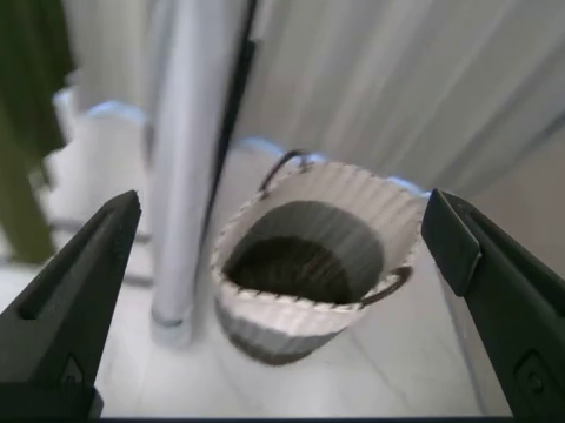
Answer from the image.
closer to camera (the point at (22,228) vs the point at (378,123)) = point at (22,228)
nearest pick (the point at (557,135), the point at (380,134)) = point at (557,135)
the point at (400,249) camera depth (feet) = 3.2
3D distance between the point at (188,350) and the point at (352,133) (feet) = 3.3
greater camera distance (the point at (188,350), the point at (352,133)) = point at (352,133)
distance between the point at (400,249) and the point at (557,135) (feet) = 2.4
